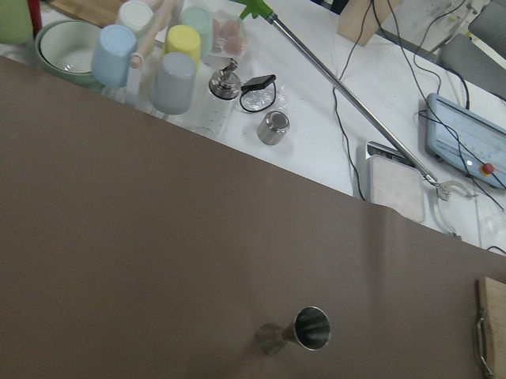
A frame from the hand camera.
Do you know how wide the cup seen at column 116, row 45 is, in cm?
5 cm.
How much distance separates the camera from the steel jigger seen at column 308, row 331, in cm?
44 cm.
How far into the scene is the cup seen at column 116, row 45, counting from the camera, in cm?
56 cm.
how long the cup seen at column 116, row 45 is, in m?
0.10 m.
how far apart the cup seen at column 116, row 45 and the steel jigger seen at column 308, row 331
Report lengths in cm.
49 cm.
